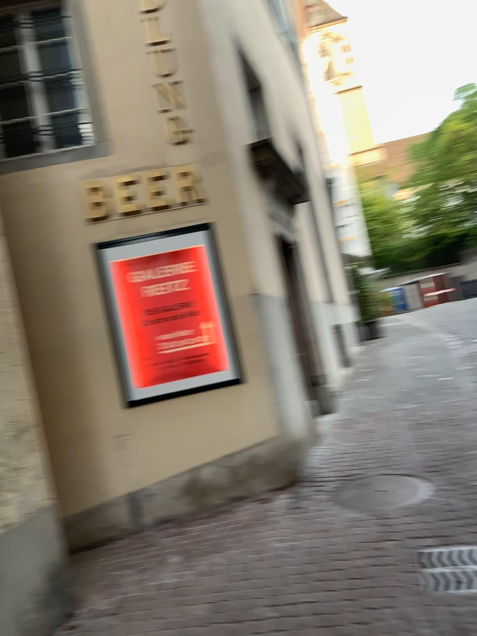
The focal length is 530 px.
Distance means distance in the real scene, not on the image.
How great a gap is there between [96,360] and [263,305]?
151 cm

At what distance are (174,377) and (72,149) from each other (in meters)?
2.20

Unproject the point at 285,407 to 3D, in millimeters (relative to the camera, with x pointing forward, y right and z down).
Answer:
(4758, 413, 815)

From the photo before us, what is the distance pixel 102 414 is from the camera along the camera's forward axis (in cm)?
455

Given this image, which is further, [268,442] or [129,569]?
[268,442]

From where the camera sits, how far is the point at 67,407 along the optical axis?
14.9 feet

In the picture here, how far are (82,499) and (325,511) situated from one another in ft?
6.72

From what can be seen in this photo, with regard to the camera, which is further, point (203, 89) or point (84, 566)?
point (203, 89)

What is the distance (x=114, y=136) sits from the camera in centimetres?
470

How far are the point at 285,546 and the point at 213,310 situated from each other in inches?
80.4

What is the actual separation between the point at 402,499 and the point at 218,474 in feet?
5.05

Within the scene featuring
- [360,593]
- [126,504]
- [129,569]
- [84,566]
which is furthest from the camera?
[126,504]

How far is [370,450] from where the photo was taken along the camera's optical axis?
4.98 m

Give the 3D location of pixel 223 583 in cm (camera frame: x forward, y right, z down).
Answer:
(314, -9, 158)

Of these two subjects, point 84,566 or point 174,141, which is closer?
point 84,566

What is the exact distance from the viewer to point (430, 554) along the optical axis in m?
3.03

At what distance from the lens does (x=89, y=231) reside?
4.62 m

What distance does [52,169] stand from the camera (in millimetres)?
4645

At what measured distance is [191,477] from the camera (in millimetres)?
4555

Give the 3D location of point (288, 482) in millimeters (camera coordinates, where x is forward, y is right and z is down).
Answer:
(4672, 427, 1453)

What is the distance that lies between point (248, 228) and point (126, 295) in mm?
1231

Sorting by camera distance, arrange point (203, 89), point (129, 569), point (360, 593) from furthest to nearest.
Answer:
point (203, 89) → point (129, 569) → point (360, 593)

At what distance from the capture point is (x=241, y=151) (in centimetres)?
485
